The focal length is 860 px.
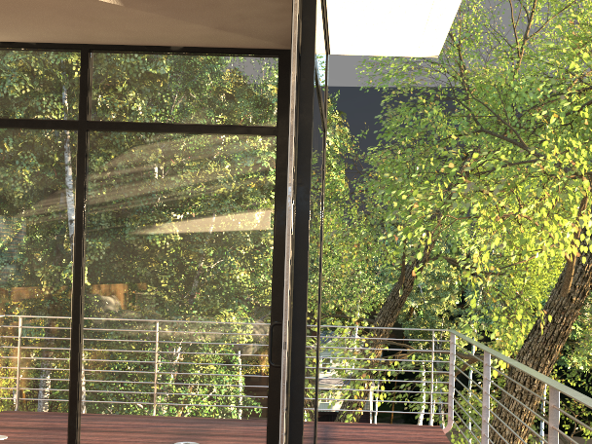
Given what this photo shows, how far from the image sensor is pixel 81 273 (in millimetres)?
5085

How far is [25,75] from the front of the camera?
5184 mm

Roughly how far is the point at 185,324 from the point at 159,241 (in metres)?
0.51

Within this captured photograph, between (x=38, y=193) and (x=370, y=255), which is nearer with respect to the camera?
(x=38, y=193)

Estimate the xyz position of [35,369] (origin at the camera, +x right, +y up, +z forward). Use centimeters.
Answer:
(-153, -87, 507)

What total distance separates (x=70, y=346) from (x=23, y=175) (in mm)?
1038

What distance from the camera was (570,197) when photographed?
19.5ft

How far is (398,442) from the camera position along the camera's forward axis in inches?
236

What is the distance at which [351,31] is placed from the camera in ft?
15.9

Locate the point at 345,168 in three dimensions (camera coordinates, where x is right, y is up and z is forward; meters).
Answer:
(0.98, 1.04, 17.00)

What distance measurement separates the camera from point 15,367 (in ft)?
16.7

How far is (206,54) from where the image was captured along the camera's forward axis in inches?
202

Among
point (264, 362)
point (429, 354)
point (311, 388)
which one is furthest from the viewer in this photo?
point (429, 354)

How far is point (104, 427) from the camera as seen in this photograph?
16.5ft

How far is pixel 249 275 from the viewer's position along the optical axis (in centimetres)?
503

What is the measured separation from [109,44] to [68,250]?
123 centimetres

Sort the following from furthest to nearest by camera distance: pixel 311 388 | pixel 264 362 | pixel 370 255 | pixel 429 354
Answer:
pixel 429 354 > pixel 370 255 > pixel 264 362 > pixel 311 388

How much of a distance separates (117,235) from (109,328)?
0.55 m

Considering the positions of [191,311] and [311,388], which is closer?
[311,388]

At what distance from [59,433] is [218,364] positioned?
1.02 meters

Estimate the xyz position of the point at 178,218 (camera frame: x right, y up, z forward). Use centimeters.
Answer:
(-68, 2, 508)

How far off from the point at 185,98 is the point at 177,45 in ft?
1.01
